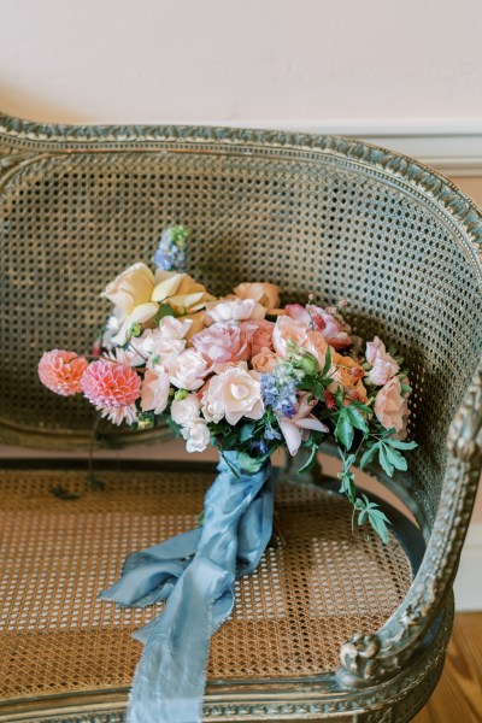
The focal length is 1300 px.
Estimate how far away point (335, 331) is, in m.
1.55
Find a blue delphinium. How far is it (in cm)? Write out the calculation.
Position in the image: (280, 391)
Edges: (276, 366), (284, 416)
Apparent size = sqrt((284 - 276)^2 + (416 - 366)^2) = 51 px
Real size ≈ 5.5 cm
Distance = focal length * real size / apparent size = 1300 * 5.5 / 51 = 140.2 cm
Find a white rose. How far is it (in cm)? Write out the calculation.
Position in the image: (234, 395)
Edges: (203, 407), (259, 386)
Apparent size = sqrt((259 - 203)^2 + (407 - 386)^2) = 60 px
Real size ≈ 6.8 cm
Distance = focal length * real size / apparent size = 1300 * 6.8 / 60 = 147.3 cm
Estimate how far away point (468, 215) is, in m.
1.50
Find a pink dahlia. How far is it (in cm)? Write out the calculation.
Position in the image: (111, 384)
Edges: (82, 378), (140, 389)
Apparent size = sqrt((140 - 82)^2 + (389 - 378)^2) = 59 px
Real size ≈ 6.8 cm
Distance = focal length * real size / apparent size = 1300 * 6.8 / 59 = 149.8 cm
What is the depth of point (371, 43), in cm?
175.7
